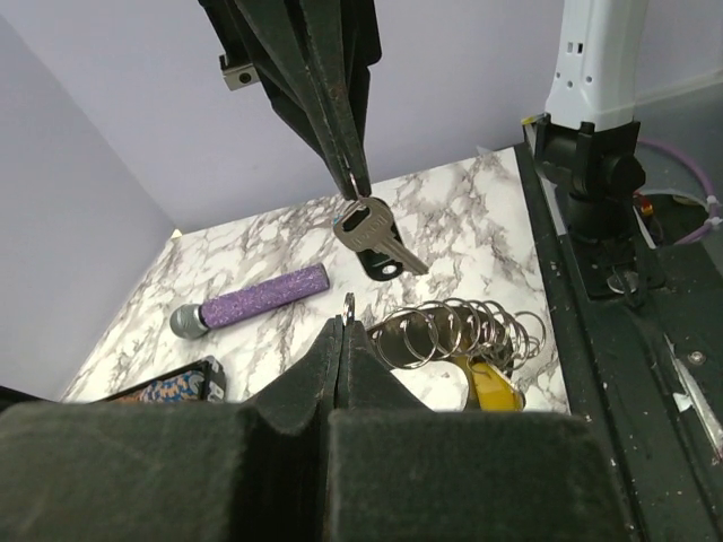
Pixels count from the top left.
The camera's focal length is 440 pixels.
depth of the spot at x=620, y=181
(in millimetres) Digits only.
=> 408
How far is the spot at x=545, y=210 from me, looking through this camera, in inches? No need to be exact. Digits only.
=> 22
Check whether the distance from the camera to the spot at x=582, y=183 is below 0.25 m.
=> No
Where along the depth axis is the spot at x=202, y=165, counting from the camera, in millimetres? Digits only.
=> 866
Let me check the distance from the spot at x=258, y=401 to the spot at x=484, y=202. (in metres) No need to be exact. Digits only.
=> 0.59
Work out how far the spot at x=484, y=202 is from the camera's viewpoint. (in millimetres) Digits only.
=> 629
